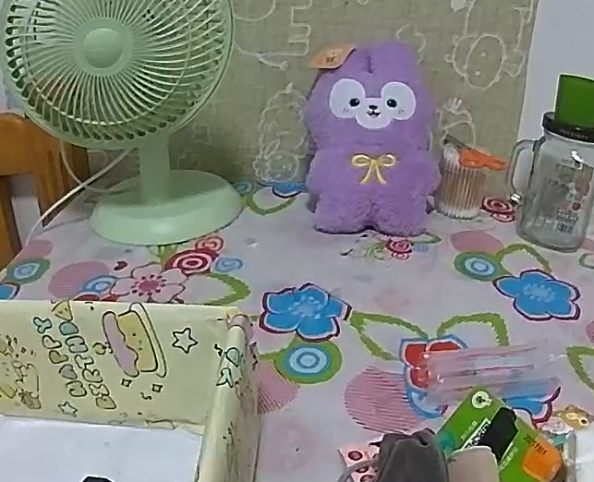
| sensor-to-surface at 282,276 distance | 52 centimetres |
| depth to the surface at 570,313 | 46 centimetres |
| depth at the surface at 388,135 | 57 centimetres |
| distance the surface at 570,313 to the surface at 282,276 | 26 centimetres |
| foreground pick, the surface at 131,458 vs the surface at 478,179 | The surface at 131,458 |
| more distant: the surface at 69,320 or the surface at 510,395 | The surface at 510,395 |
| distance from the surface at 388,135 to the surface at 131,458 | 40 centimetres |
